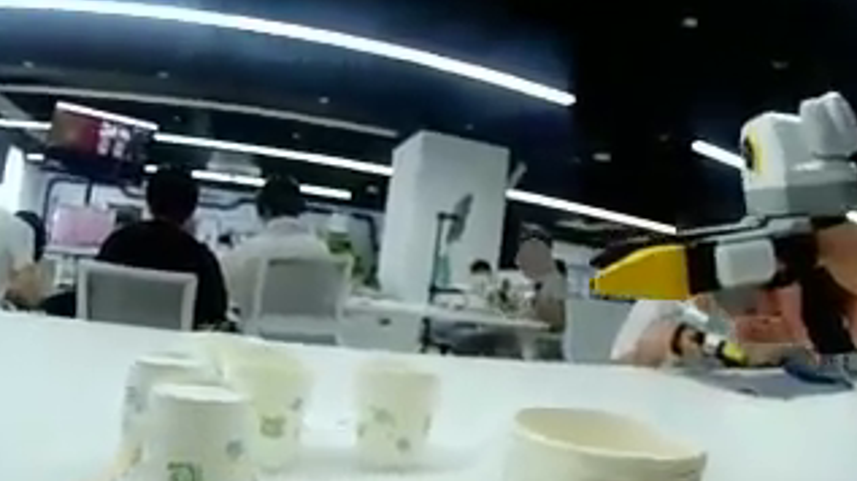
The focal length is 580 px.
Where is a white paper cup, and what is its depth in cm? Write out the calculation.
Pixel: (393, 390)
Opposite edges: (358, 412), (434, 416)
Size in pixels = sqrt((434 - 358)^2 + (416 - 412)^2) = 76 px
Real size: about 5.9 cm
Depth = focal length * real size / size in pixels = 580 * 5.9 / 76 = 45.0 cm
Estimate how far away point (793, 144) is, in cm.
27.4
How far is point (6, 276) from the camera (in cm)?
174.9
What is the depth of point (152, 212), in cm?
210.7
